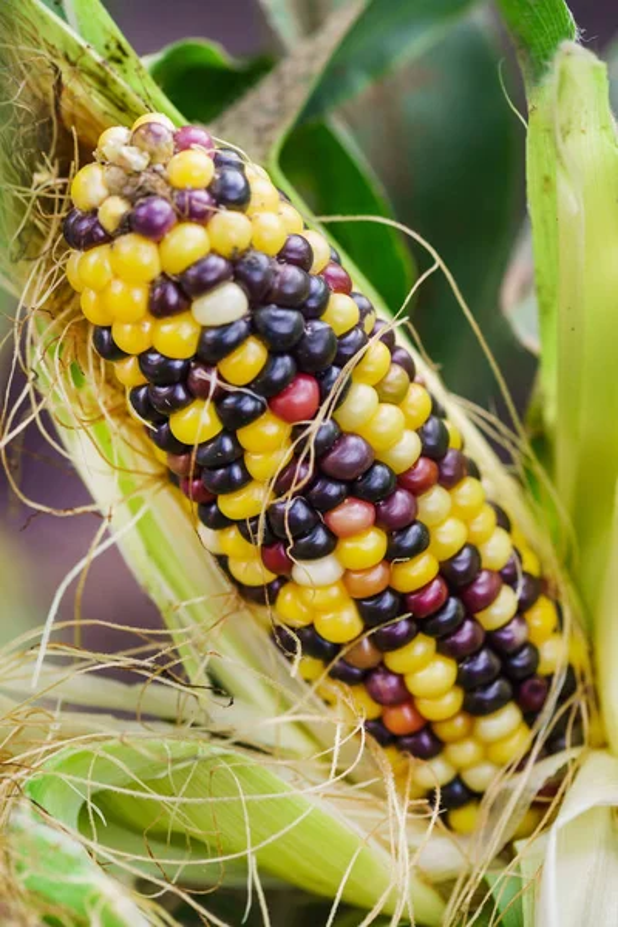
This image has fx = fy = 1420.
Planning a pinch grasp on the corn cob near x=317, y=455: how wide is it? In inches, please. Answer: 1.8 in
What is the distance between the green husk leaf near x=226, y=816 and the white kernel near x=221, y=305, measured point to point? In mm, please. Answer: 102 mm
